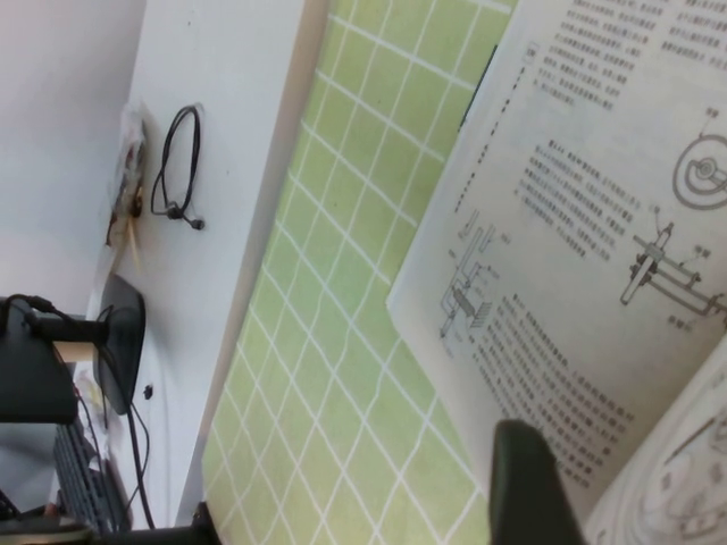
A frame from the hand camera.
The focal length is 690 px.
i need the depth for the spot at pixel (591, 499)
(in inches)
9.5 in
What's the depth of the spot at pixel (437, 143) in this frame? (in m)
0.380 m
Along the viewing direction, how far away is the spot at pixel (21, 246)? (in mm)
1206 mm
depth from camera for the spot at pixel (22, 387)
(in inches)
28.6 in
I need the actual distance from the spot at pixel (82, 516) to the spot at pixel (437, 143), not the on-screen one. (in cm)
74.2 cm
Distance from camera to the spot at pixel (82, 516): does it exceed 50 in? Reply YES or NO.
NO
